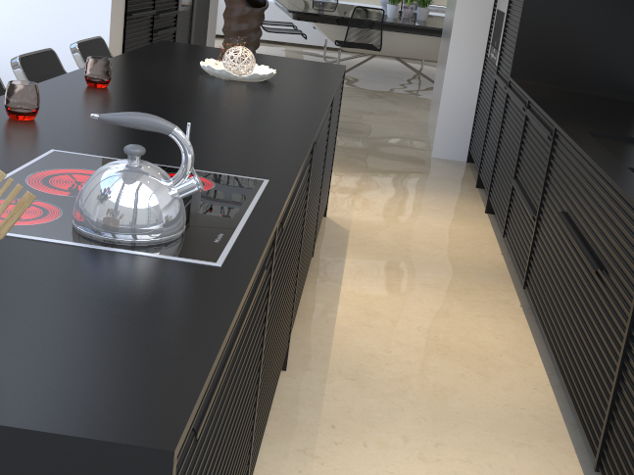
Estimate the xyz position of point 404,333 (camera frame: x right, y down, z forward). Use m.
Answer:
(0.35, 0.38, 3.51)

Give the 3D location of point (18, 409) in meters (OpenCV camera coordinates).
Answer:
(-0.36, 0.21, 1.07)

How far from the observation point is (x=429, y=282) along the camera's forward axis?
410 cm

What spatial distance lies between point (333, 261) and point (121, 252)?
2.64 metres

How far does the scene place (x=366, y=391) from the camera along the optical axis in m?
3.02

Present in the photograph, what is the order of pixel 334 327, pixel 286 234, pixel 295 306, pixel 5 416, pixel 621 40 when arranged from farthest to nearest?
pixel 621 40 > pixel 334 327 > pixel 295 306 > pixel 286 234 > pixel 5 416

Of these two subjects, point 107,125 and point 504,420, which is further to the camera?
point 504,420

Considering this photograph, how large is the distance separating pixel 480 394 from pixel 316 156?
1.02 metres

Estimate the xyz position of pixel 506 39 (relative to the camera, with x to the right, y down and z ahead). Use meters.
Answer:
(1.21, -1.27, 5.48)

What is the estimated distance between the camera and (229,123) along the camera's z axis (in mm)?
2804

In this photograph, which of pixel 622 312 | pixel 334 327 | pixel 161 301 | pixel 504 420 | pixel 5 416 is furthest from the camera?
pixel 334 327

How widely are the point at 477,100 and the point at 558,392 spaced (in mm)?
3733

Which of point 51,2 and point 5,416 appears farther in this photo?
point 51,2

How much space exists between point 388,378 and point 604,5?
2.93 metres

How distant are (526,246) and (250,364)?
2477 millimetres

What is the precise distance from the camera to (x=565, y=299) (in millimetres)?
3150

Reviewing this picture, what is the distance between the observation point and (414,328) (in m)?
3.57

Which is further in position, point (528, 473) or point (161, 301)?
point (528, 473)

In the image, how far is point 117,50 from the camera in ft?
17.5

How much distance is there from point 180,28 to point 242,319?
551 cm

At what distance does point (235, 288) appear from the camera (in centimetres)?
151

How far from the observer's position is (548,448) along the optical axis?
9.21 feet

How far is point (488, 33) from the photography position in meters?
6.39
